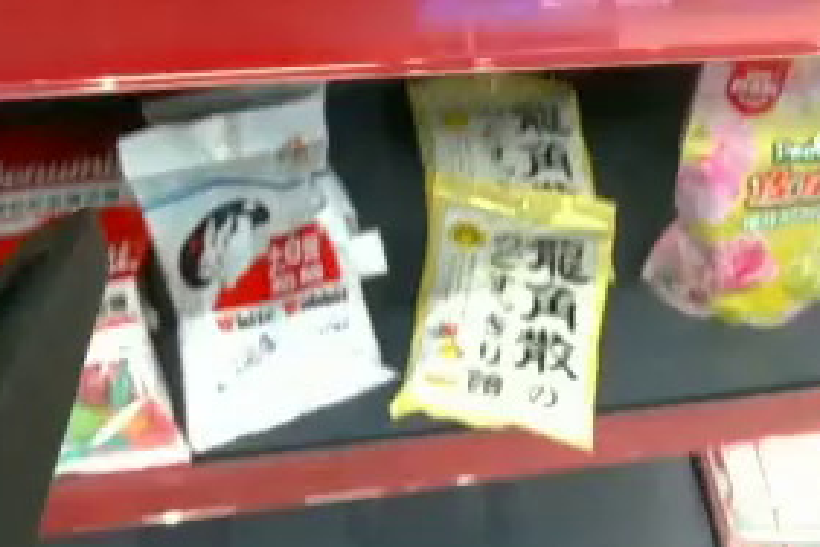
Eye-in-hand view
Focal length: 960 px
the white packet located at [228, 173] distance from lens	647 mm
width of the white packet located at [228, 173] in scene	119 mm
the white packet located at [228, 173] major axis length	208 mm
